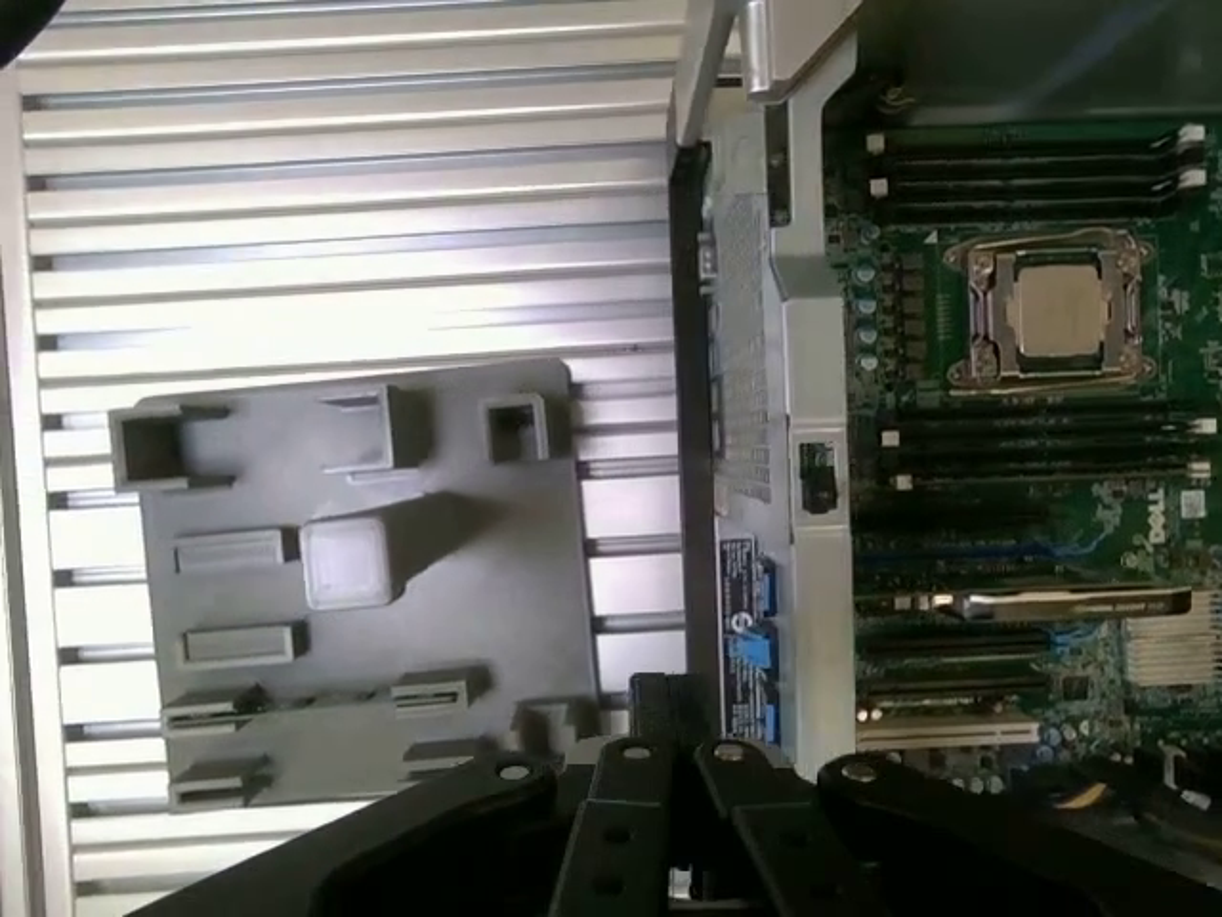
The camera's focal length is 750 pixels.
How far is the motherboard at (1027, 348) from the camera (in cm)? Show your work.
Real size ≈ 30.4 cm
Edges: (1023, 126), (1037, 762)
Apparent size = √((1037 − 1023)² + (762 − 126)²) = 636 px
Distance = focal length × real size / apparent size = 750 × 30.4 / 636 = 35.8 cm
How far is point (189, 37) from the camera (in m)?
0.379
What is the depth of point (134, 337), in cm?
38.0
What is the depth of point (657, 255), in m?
0.378
